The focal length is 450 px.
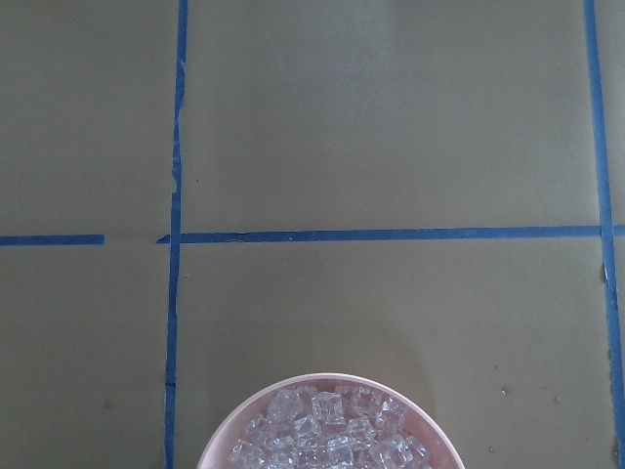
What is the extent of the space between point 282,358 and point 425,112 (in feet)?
0.890

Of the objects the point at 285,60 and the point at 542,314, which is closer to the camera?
the point at 542,314

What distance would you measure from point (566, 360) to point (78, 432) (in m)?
0.459

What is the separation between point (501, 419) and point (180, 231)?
345 mm

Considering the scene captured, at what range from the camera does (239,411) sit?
33.0cm

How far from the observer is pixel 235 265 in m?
0.436

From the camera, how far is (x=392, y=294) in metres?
0.422

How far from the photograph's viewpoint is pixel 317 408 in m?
0.370

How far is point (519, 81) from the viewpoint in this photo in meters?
0.433

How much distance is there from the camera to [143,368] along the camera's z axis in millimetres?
432

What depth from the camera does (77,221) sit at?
45.3 cm

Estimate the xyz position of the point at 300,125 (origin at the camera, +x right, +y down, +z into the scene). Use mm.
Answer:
(-13, -106, 445)

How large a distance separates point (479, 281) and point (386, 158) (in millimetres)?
145

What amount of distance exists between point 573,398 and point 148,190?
44.1 cm

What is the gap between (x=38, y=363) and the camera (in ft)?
1.447

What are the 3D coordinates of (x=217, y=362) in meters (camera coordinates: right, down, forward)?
(-0.091, 0.123, 0.428)

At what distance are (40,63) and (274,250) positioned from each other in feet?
1.053

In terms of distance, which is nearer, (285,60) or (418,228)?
(418,228)

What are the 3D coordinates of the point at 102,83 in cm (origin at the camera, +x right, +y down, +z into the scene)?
(-21.9, -15.5, 46.7)

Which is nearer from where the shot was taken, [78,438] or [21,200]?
[78,438]

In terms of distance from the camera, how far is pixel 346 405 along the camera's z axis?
0.367m
